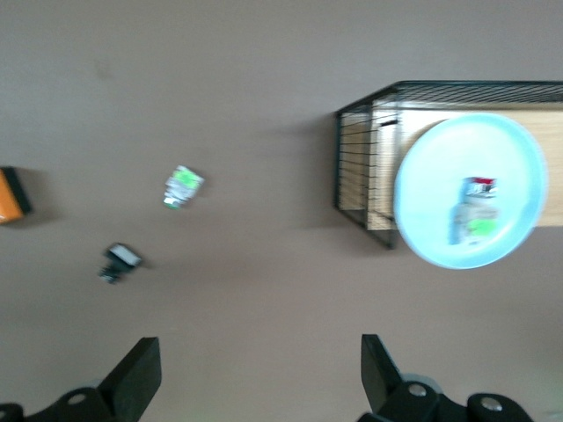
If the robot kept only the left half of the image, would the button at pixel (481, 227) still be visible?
no
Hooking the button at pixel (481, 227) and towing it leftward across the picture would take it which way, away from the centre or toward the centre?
toward the centre
